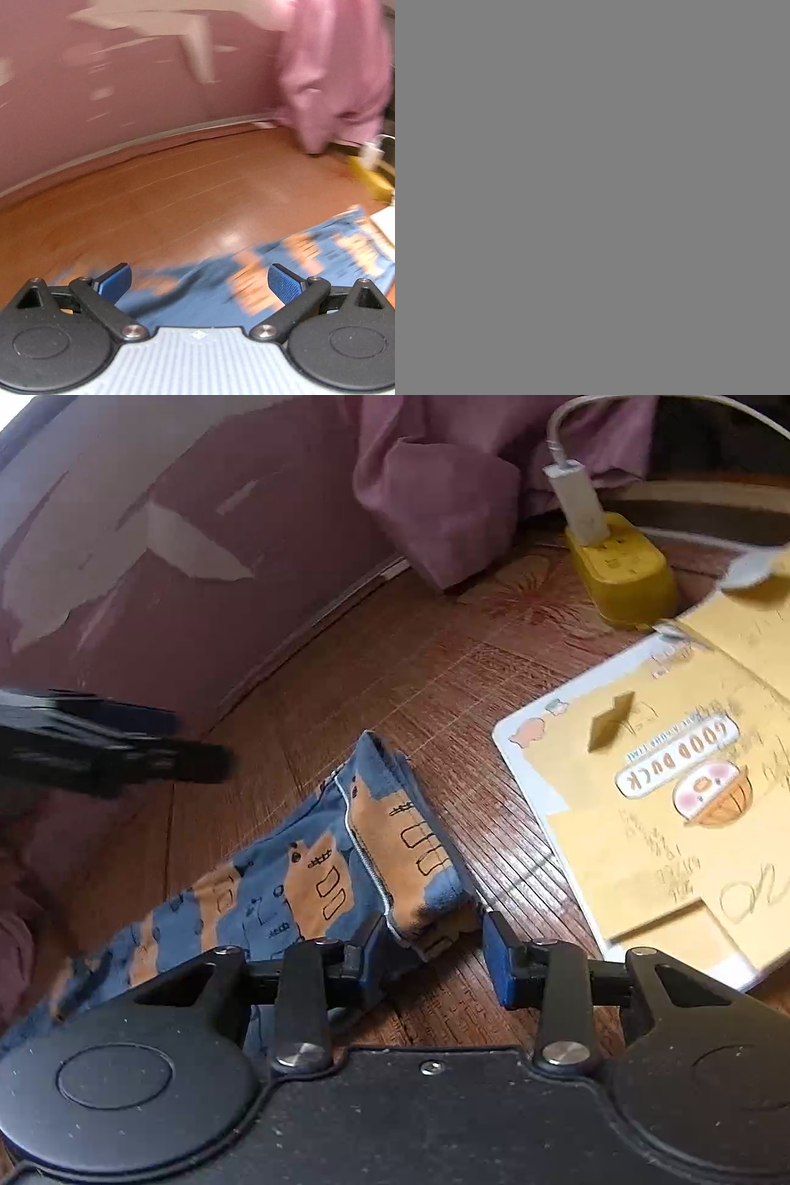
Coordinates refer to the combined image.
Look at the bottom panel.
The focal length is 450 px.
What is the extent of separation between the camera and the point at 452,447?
1.185ft

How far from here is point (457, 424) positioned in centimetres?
36.4

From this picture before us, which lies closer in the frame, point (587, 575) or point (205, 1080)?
point (205, 1080)

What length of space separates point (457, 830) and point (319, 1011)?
15.3cm

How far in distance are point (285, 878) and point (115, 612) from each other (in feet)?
1.72

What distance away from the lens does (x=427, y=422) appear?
373mm

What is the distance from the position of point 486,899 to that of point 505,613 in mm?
242

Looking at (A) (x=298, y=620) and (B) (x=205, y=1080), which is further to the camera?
(A) (x=298, y=620)

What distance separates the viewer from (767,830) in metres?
0.12

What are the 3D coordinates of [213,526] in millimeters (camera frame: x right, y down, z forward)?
(-256, -362, 516)

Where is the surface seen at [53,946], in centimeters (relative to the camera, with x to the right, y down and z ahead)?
(-50.3, 21.6, 49.4)

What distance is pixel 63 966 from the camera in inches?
16.94

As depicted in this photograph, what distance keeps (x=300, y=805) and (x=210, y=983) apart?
21.1 centimetres

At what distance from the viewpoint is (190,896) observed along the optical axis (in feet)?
1.01

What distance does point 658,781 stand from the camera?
6.14 inches

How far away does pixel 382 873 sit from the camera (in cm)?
18.1

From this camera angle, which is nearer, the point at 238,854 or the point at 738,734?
the point at 738,734
